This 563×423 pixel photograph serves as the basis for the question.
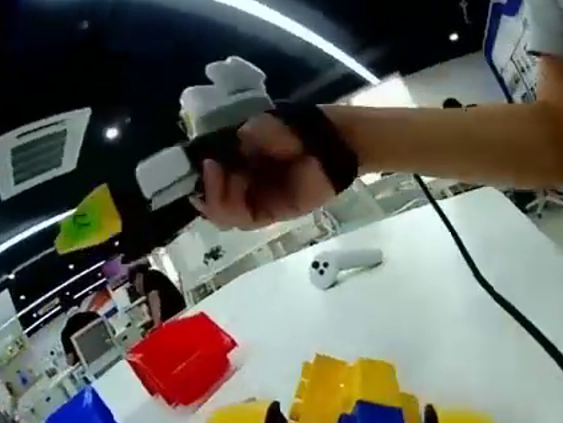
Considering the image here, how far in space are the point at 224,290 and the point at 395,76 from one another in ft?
15.78

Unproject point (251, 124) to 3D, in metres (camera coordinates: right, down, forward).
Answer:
(-0.023, -0.062, 0.196)

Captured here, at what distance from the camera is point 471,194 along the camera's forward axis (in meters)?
0.68

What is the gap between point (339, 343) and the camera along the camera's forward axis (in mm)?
253

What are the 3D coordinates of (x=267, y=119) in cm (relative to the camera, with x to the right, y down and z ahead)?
(-1.2, -6.6, 19.5)

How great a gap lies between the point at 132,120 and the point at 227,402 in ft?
10.77

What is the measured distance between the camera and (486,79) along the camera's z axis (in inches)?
138.21

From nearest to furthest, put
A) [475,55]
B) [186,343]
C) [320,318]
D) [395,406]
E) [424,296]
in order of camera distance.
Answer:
[395,406]
[424,296]
[320,318]
[186,343]
[475,55]

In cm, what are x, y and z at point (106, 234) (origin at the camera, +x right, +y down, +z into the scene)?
(-11.2, 0.7, 15.3)

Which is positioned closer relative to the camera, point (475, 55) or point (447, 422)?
point (447, 422)

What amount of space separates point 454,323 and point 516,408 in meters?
0.11

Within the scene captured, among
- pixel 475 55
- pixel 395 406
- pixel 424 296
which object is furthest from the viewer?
pixel 475 55

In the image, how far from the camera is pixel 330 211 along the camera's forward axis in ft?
6.34

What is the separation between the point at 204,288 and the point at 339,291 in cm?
414.4

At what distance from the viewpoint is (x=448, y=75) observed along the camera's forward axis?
386.8 centimetres

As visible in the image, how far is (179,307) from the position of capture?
229.0cm

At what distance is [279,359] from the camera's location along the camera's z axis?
0.929 ft

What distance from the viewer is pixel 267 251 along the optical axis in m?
4.55

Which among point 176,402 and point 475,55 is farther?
point 475,55

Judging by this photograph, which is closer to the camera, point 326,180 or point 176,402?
point 326,180

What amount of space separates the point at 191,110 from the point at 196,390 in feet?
0.95

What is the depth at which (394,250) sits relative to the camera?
48.8 centimetres

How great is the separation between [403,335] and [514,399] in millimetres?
129
